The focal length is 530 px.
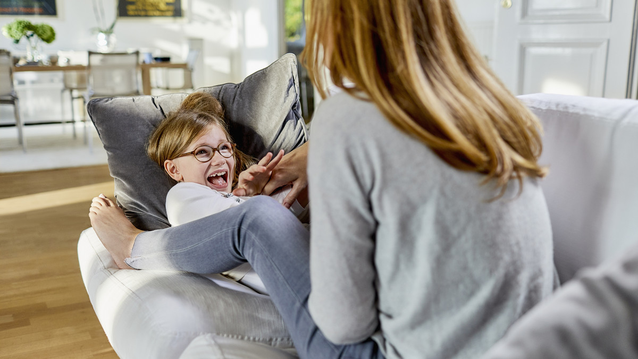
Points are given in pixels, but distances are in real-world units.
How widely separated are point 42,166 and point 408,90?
12.8 ft

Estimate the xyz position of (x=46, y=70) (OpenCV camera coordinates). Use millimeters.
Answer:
(-2173, -867, 4266)

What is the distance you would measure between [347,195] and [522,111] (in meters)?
0.32

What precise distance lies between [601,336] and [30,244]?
257 cm

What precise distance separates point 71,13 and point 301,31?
8.98 feet

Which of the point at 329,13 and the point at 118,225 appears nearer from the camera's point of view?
the point at 329,13

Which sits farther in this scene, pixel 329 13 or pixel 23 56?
pixel 23 56

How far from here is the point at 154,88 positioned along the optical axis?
6.16 meters

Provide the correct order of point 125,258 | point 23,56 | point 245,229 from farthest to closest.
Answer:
point 23,56 > point 125,258 > point 245,229

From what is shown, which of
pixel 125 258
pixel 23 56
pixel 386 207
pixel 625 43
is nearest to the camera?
pixel 386 207

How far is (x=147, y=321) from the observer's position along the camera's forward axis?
1066mm

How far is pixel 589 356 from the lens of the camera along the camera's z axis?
1.12 ft

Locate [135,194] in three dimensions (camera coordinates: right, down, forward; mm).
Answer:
(-519, 43, 1515)

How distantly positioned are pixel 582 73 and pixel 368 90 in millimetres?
2681

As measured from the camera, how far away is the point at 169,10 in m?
6.83

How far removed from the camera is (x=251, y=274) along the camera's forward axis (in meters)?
1.29

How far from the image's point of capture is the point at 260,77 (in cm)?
166

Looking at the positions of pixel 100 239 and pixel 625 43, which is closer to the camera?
pixel 100 239

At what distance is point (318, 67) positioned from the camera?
83cm

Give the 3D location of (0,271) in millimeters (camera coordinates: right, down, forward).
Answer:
(-1269, 367, 2131)

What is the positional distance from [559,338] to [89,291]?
128 centimetres

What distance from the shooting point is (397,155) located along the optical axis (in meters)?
0.69

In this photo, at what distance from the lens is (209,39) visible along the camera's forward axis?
714cm
